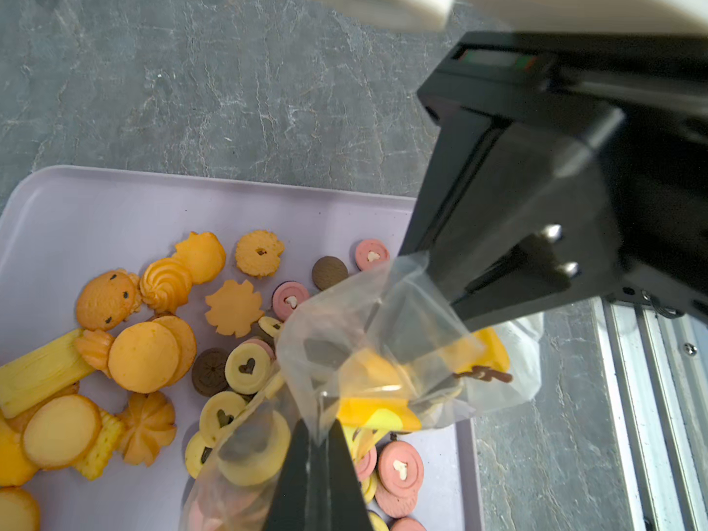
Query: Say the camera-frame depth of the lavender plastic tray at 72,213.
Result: I'd say 25.5 centimetres.
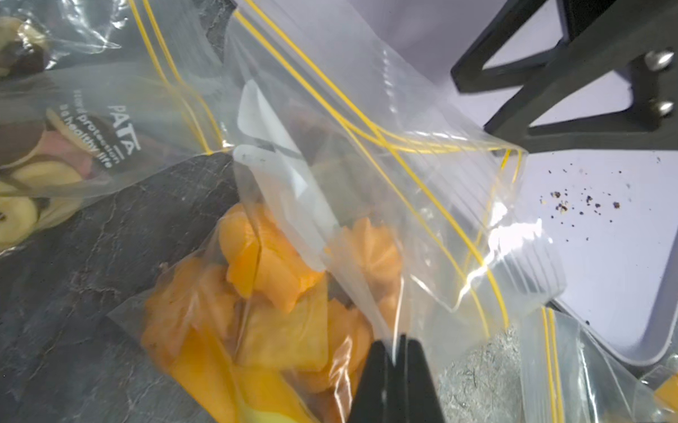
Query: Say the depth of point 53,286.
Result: I'd say 20.4 centimetres.
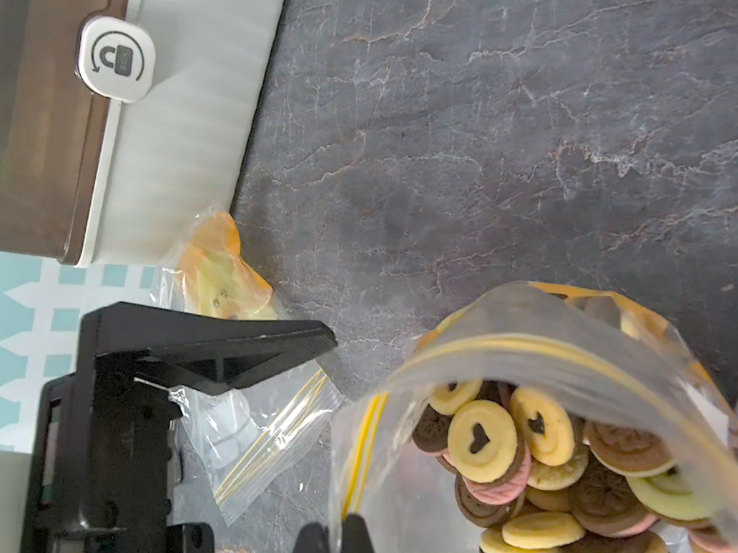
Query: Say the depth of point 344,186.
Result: I'd say 36.3 centimetres.
